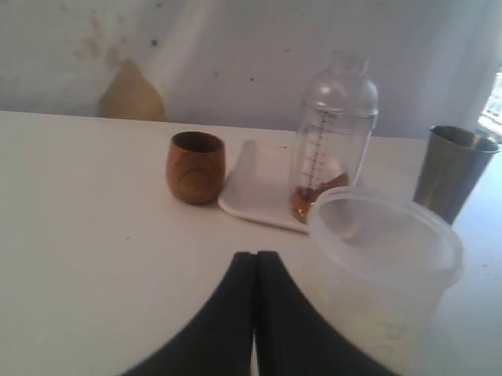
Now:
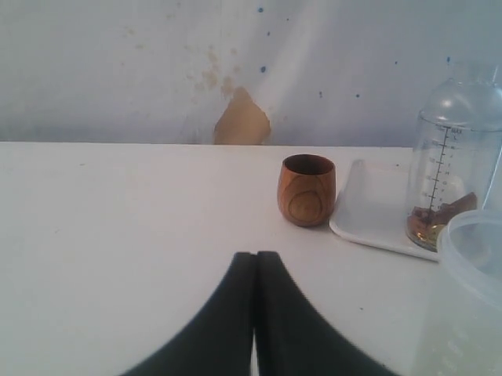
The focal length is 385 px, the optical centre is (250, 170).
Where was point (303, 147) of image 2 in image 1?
[195, 125]
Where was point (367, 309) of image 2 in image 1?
hidden
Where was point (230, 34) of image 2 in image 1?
[117, 0]
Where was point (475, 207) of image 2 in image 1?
[345, 185]
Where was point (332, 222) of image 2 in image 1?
[221, 200]
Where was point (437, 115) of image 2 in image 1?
[316, 101]
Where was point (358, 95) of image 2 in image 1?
[252, 79]
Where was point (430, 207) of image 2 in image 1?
[308, 186]
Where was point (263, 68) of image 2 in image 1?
[155, 42]
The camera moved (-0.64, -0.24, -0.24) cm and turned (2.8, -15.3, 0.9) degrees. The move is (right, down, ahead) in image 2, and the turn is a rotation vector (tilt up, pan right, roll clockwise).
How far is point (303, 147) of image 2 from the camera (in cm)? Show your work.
Match in image 1: (195, 125)
Lens distortion: small
With the camera's turn undone = (195, 125) rotated by (-2.8, 15.3, -0.9) degrees = (298, 144)
Shift in x = 298 - 303 = -5 px, too small to triangulate
Depth ≈ 64.1 cm
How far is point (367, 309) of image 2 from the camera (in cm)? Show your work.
Match in image 1: hidden, so can't triangulate
Depth ≈ 31.3 cm
